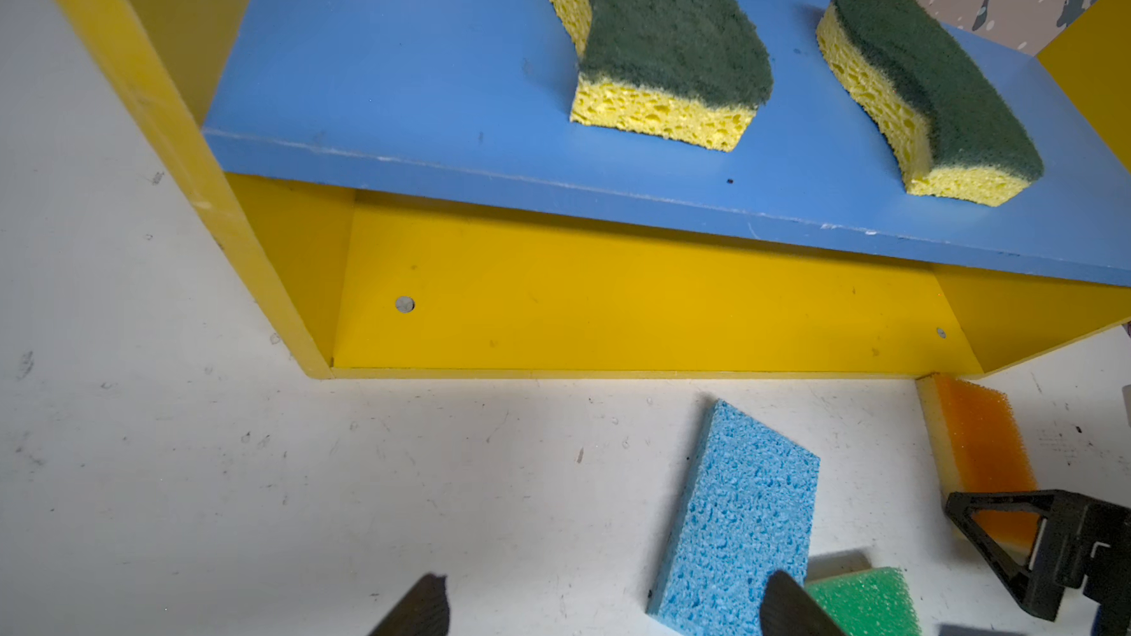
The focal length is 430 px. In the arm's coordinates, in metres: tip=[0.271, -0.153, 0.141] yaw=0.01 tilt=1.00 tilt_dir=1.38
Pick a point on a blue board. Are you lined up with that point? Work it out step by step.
Blue board: pixel (398, 82)
Spot straight below the gripper: (512, 597)
Error right in the picture ~ -0.064 m
Error up in the picture ~ 0.122 m
Picture right, in the arm's axes = (cos(yaw), sin(yaw)) = (cos(0.01), sin(0.01)) = (1.000, 0.010)
Picture up, in the arm's axes = (-sin(yaw), cos(yaw)) = (-0.010, 1.000)
Move = error right * picture right + error up * picture up = -0.064 * (1.000, 0.010) + 0.122 * (-0.010, 1.000) = (-0.065, 0.121) m
Goal = tip + move = (0.271, -0.153) + (-0.065, 0.121) = (0.206, -0.032) m
Distance to move = sqrt((-0.065)**2 + 0.121**2) = 0.137 m
Lined up (within 0.02 m)? 0.137 >= 0.02, so no
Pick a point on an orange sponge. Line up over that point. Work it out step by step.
Orange sponge: pixel (967, 411)
Spot straight below the gripper: (512, 597)
Error right in the picture ~ 0.334 m
Error up in the picture ~ 0.116 m
Picture right, in the arm's axes = (cos(yaw), sin(yaw)) = (cos(0.01), sin(0.01)) = (1.000, 0.010)
Picture up, in the arm's axes = (-sin(yaw), cos(yaw)) = (-0.010, 1.000)
Move = error right * picture right + error up * picture up = 0.334 * (1.000, 0.010) + 0.116 * (-0.010, 1.000) = (0.333, 0.119) m
Goal = tip + move = (0.271, -0.153) + (0.333, 0.119) = (0.604, -0.034) m
Distance to move = sqrt(0.333**2 + 0.119**2) = 0.354 m
Lined up before the move (within 0.02 m)? 0.354 >= 0.02, so no
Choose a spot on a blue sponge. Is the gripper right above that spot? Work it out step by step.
Blue sponge: pixel (742, 525)
Spot straight below the gripper: (512, 597)
Error right in the picture ~ 0.121 m
Error up in the picture ~ 0.033 m
Picture right, in the arm's axes = (cos(yaw), sin(yaw)) = (cos(0.01), sin(0.01)) = (1.000, 0.010)
Picture up, in the arm's axes = (-sin(yaw), cos(yaw)) = (-0.010, 1.000)
Move = error right * picture right + error up * picture up = 0.121 * (1.000, 0.010) + 0.033 * (-0.010, 1.000) = (0.121, 0.034) m
Goal = tip + move = (0.271, -0.153) + (0.121, 0.034) = (0.392, -0.119) m
Distance to move = sqrt(0.121**2 + 0.034**2) = 0.126 m
Lined up (within 0.02 m)? 0.126 >= 0.02, so no
